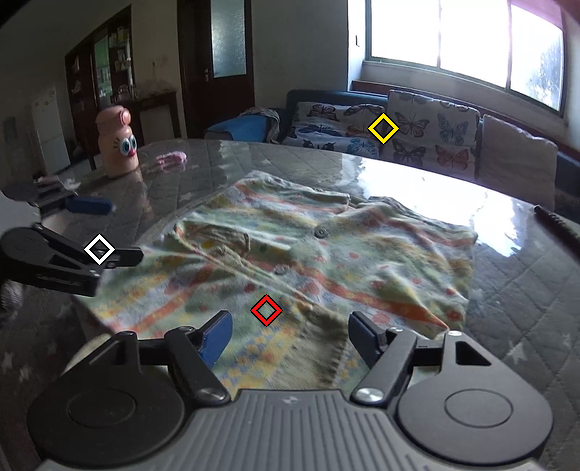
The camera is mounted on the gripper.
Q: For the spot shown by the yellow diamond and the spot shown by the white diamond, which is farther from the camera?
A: the spot shown by the yellow diamond
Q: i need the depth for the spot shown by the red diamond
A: 7.5 inches
